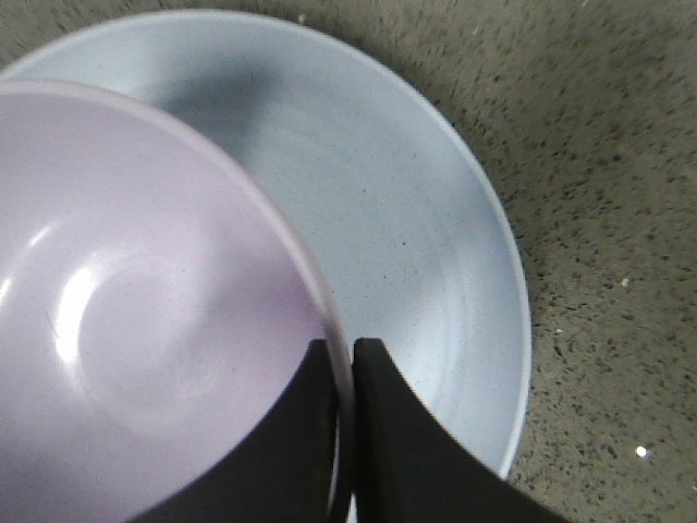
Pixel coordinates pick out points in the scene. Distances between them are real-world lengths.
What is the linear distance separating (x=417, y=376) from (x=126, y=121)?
0.136 meters

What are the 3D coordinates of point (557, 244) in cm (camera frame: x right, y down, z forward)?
(8.4, 0.1, 21.7)

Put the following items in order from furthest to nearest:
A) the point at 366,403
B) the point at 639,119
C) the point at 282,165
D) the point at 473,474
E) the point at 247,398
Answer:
the point at 639,119 > the point at 282,165 > the point at 247,398 > the point at 366,403 > the point at 473,474

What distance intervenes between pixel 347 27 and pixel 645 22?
12.5 cm

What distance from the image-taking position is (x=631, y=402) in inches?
8.35

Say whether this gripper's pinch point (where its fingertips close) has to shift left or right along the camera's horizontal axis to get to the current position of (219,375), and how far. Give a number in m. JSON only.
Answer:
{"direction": "left", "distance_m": 0.036}

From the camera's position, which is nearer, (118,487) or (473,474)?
(473,474)

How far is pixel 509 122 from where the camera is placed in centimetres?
22.0

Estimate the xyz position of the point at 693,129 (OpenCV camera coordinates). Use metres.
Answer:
(0.142, -0.047, 0.222)

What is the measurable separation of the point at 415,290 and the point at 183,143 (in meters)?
0.113

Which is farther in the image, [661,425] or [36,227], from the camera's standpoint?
[661,425]

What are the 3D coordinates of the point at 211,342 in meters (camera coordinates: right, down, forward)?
(-0.039, 0.028, 0.153)

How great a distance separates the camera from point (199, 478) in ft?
0.218

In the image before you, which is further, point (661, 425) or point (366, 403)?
point (661, 425)

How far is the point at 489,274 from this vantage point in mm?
193

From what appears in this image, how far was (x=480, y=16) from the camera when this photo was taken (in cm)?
22.4

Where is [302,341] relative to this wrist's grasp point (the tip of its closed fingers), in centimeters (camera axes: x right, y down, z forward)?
(-1.1, -0.5, 1.3)

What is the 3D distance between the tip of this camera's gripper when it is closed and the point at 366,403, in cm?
3.1

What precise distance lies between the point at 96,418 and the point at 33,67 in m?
0.122

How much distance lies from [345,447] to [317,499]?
0.132 ft

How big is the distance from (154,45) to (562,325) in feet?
0.611

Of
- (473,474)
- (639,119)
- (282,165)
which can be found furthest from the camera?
(639,119)

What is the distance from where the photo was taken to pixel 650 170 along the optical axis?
220 mm

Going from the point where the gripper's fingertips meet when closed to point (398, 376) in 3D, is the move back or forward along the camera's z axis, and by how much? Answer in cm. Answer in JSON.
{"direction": "back", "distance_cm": 2.2}

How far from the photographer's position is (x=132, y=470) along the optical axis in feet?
0.499

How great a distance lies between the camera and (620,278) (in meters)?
0.217

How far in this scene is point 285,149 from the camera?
0.202 metres
